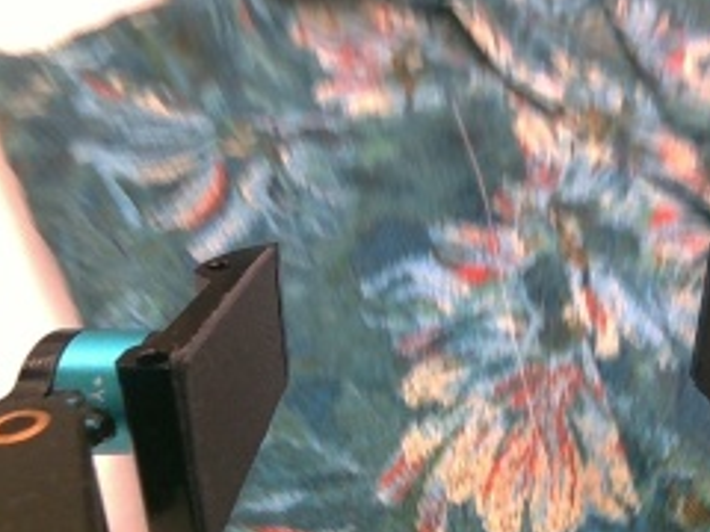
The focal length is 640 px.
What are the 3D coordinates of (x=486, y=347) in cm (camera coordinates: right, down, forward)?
(3.5, 2.1, 16.6)

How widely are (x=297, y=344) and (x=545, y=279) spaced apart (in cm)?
7.3

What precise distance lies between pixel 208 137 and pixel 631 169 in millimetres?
147

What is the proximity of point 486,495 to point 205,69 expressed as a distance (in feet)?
0.598

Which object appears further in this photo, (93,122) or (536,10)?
(536,10)

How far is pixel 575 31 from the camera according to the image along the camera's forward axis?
296 millimetres

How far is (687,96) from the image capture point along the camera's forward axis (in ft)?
0.857

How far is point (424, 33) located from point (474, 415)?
0.610ft

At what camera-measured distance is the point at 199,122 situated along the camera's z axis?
0.225 metres

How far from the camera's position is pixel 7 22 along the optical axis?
10.67 inches

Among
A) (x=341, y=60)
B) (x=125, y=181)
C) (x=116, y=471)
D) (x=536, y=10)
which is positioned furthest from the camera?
(x=536, y=10)

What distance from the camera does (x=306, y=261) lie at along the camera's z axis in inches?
7.27

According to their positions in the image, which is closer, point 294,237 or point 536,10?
point 294,237

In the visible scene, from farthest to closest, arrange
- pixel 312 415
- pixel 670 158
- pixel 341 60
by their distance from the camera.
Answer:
pixel 341 60 → pixel 670 158 → pixel 312 415

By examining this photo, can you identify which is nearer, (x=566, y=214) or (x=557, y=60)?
(x=566, y=214)

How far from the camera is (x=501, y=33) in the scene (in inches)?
11.29

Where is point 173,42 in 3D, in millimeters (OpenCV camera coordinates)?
(-64, -80, 241)

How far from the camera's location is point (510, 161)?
222 mm

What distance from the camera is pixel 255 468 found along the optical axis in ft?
0.467

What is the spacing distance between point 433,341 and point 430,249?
33 millimetres

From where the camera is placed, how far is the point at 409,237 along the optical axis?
0.194 metres

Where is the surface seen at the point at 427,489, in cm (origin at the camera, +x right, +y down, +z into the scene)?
(1.6, 5.0, 14.1)

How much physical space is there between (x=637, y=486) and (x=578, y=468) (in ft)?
0.047
